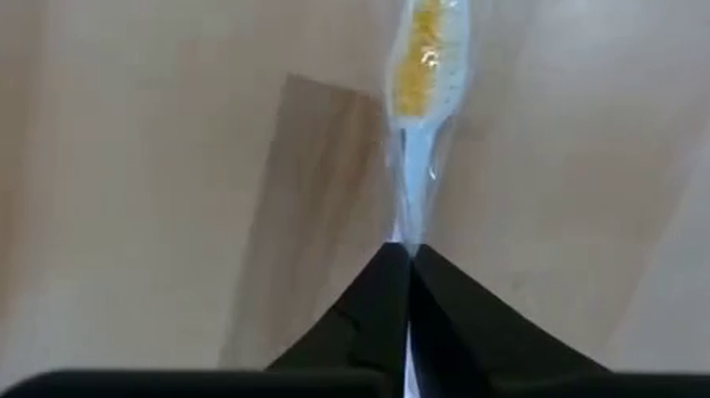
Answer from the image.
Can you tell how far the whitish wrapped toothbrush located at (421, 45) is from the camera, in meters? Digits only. 0.106
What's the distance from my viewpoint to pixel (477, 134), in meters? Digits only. 0.111
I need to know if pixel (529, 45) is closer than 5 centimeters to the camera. nope
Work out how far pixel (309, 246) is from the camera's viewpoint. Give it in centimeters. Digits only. 12.2
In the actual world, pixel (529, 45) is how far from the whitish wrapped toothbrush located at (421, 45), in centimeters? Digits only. 2.2
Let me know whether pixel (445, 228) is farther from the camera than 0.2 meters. nope
